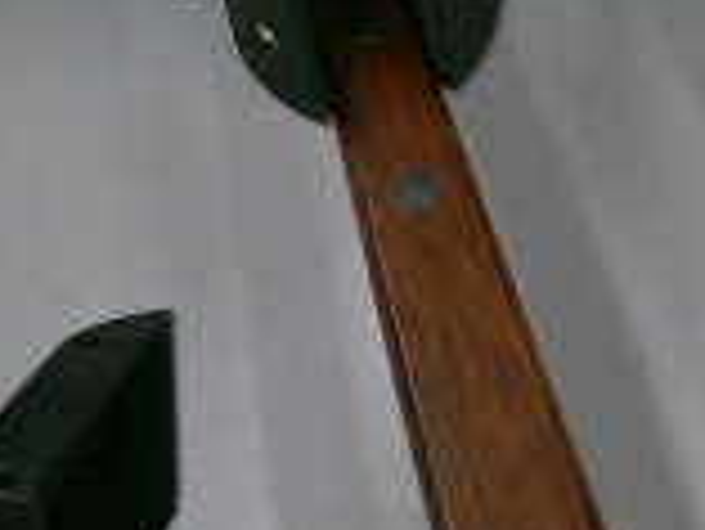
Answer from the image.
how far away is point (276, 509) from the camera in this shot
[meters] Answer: ~0.160 m.
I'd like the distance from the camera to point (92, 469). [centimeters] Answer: ~7.2 cm.
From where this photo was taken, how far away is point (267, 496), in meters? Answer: ~0.162 m.
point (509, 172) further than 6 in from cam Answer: Yes.
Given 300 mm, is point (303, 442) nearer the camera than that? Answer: Yes.
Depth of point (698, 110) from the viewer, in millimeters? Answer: ~185 mm.
